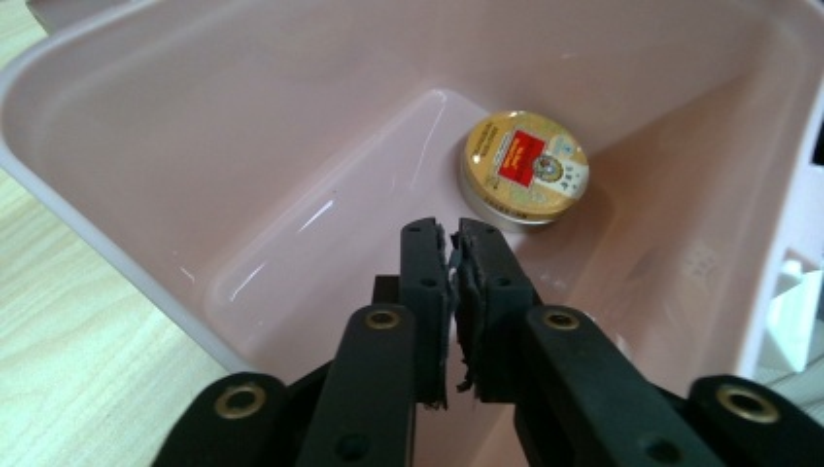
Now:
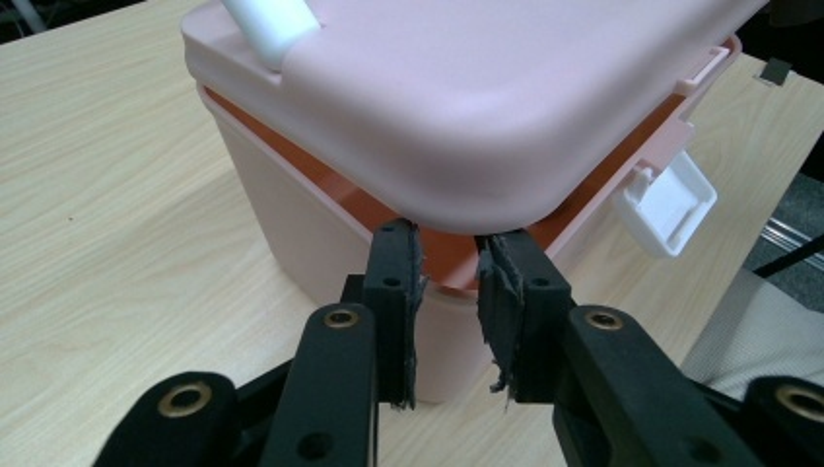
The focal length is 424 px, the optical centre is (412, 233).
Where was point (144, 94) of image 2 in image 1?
out of view
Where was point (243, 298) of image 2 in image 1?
[154, 383]
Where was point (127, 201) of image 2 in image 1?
out of view
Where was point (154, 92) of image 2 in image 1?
out of view
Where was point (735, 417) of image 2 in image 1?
on the gripper
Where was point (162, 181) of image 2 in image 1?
[2, 203]
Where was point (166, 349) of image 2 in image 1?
out of view
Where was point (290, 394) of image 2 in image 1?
on the gripper
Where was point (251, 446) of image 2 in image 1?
on the gripper
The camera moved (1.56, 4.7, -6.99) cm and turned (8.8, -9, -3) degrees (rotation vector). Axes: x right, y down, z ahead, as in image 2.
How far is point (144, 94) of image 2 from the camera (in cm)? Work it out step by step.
Match in image 1: out of view, so can't triangulate
Depth ≈ 36.3 cm
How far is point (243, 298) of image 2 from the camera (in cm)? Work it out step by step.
Match in image 1: (154, 383)
Lens distortion: small
Corrected for the turn = (154, 383) rotated by (-8.8, 9, 3) degrees = (216, 433)
Parallax in y = 433 − 298 = 135 px
Pixels from centre = 433 − 233 = 200 px
Depth = (focal length × move down − pixels from centre × move ahead) ÷ parallax = (424 × 4.7 − 200 × (-6.99)) ÷ 135 = (1992.8 − (-1398)) ÷ 135 = 3390.8 ÷ 135 = 25.1 cm
